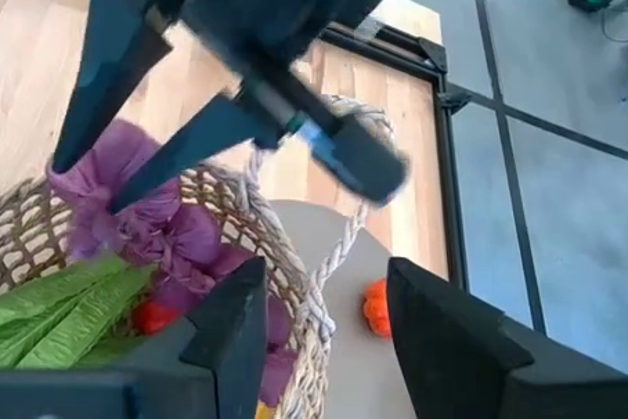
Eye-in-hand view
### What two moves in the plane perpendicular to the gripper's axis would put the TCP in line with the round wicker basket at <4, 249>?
Left 206 mm and down 86 mm.

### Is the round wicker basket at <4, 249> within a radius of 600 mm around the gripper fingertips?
Yes.

